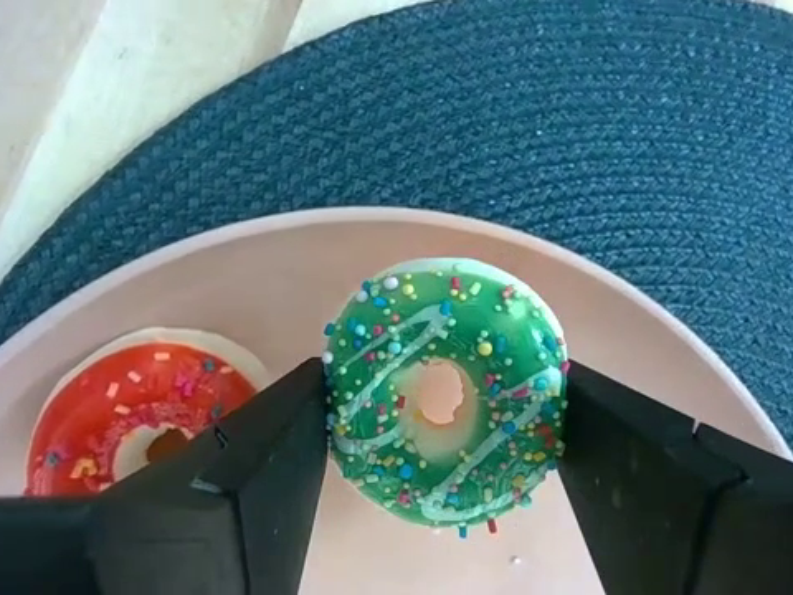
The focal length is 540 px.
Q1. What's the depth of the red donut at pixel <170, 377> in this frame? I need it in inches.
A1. Approximately 4.0 in

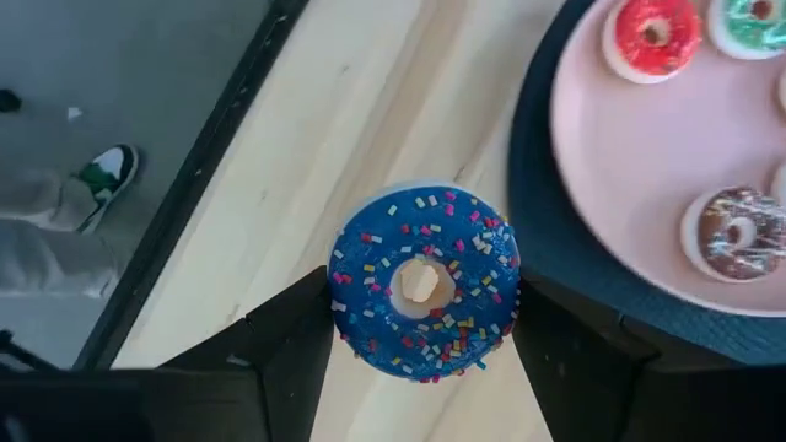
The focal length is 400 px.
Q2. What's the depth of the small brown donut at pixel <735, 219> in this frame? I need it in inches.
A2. Approximately 8.0 in

